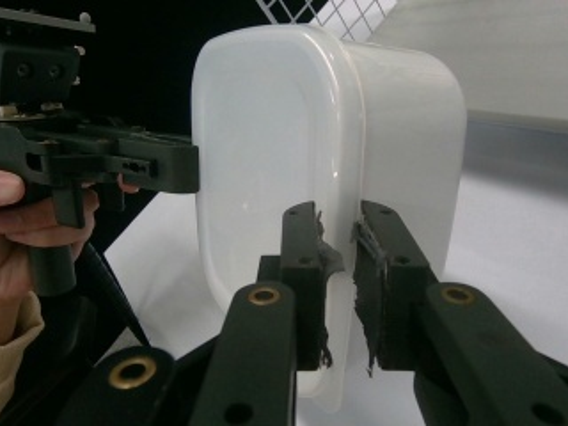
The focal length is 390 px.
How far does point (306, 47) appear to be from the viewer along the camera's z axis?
0.115 m

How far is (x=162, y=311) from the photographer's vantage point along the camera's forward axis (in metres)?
0.372

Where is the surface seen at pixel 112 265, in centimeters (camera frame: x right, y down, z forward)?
(-20.8, 6.4, 48.0)

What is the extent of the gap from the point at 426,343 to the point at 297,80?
9.0 cm

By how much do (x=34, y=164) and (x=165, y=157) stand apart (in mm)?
64

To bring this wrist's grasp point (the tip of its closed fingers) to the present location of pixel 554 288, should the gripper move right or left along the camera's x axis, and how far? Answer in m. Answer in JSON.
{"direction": "right", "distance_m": 0.124}

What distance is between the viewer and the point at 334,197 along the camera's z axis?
109 millimetres

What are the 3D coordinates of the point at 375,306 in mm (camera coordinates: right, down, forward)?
(19, 20, 81)

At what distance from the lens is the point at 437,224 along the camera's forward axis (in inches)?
6.60

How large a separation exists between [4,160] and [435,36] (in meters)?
0.336

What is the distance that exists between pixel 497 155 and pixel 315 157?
19.0 cm

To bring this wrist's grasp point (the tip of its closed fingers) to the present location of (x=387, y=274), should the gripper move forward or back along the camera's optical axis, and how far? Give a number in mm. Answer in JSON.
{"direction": "back", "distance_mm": 37}

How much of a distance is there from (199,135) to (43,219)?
10.8cm

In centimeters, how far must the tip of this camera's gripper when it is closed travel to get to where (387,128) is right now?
4.0

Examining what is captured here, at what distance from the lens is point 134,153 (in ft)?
0.633

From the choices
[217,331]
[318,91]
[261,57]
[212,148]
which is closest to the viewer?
[318,91]

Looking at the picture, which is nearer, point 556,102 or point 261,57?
point 261,57

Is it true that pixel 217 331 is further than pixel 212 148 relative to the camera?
Yes

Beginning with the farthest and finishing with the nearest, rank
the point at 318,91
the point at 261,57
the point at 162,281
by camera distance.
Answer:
the point at 162,281
the point at 261,57
the point at 318,91

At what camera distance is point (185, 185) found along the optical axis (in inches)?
7.80

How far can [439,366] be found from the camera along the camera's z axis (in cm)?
6.4

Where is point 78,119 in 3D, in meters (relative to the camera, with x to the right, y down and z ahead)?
(-0.121, -0.055, 0.235)

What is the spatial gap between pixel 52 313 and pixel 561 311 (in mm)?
477

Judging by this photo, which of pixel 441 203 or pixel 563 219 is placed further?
pixel 563 219

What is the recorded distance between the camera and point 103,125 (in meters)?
0.245

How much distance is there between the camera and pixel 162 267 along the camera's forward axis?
16.38 inches

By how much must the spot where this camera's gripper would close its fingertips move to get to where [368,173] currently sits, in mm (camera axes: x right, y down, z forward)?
(12, -19, 10)
